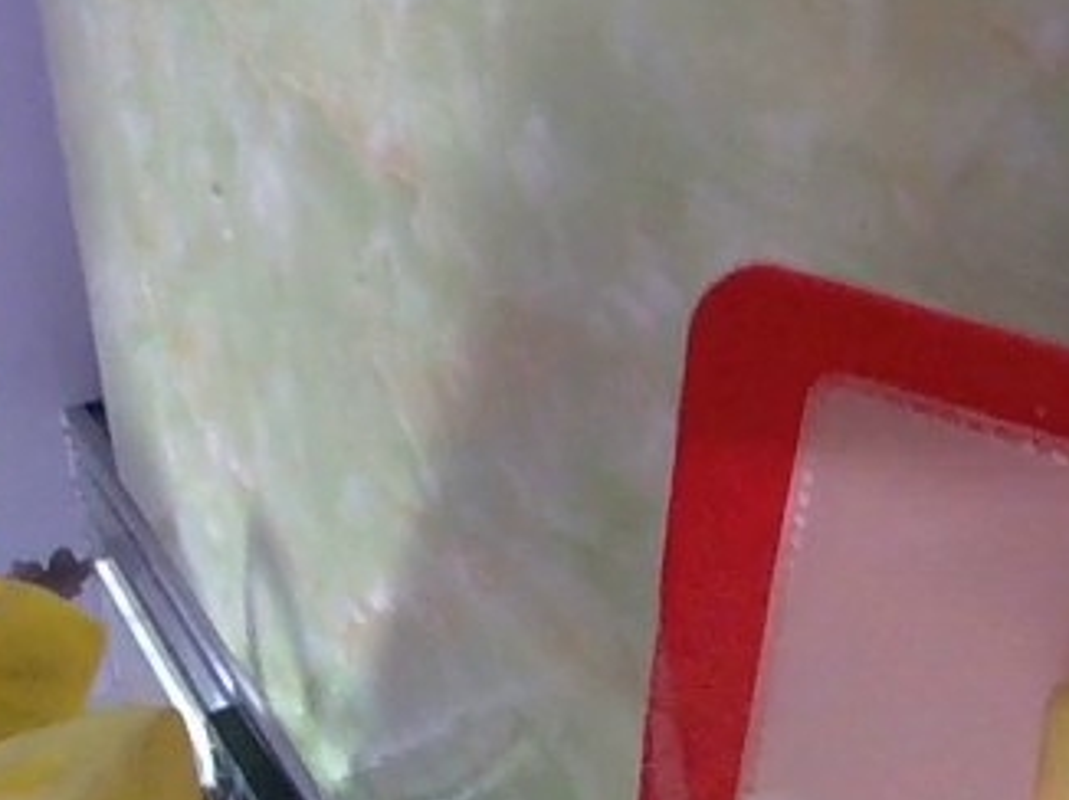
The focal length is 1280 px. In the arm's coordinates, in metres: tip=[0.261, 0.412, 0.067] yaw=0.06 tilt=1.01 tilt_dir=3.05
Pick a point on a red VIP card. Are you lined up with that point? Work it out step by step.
Red VIP card: pixel (936, 516)
Where the gripper would land if lowered vertically: (819, 665)
Error right in the image: about 0.008 m
Error up in the image: about 0.016 m
Image right, in the arm's axes = (cos(yaw), sin(yaw)) = (cos(0.06), sin(0.06)) = (0.998, 0.060)
Image up, in the arm's axes = (-sin(yaw), cos(yaw)) = (-0.060, 0.998)
Move = error right * image right + error up * image up = 0.008 * (0.998, 0.060) + 0.016 * (-0.060, 0.998) = (0.007, 0.016) m
Goal = tip + move = (0.261, 0.412) + (0.007, 0.016) = (0.268, 0.428) m
Length of the move = sqrt(0.007^2 + 0.016^2) = 0.017 m
Lined up (within 0.02 m)? 0.017 < 0.02, so yes
